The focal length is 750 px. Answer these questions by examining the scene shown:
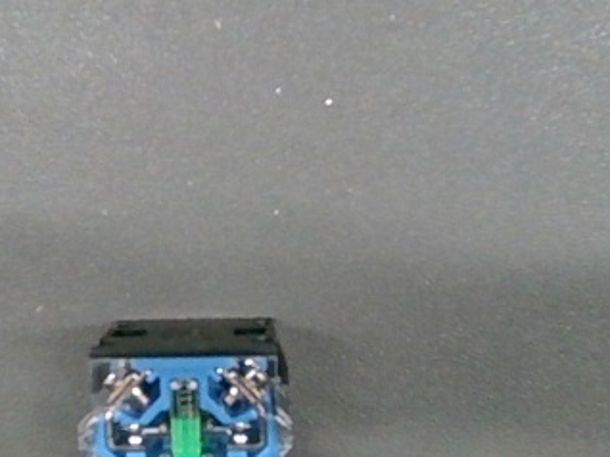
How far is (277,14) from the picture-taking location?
5.80 inches

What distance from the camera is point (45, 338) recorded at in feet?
0.497

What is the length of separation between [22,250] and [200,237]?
37 mm

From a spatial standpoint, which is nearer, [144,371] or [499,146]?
[144,371]

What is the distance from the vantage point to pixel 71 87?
0.146m

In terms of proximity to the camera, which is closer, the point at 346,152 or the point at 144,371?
the point at 144,371

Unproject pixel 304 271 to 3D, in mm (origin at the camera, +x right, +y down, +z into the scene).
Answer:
(-1, 9, 154)

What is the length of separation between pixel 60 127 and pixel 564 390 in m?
0.118

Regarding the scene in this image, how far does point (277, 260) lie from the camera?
0.153m

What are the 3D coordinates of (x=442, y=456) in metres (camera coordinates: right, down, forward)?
(0.029, 0.049, 0.160)

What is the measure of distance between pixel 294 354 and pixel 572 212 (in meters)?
0.063

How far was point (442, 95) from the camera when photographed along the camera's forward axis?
152 mm

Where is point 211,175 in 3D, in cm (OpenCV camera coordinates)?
(-1.9, -1.1, 15.0)

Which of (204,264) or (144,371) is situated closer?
(144,371)

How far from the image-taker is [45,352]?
0.152 meters

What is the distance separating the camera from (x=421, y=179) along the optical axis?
153 mm

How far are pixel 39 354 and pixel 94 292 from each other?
18mm

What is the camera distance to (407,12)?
0.149m

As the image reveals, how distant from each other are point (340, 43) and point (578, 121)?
0.164ft

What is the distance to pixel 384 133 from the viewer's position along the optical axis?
152mm

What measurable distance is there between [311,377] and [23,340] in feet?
0.201
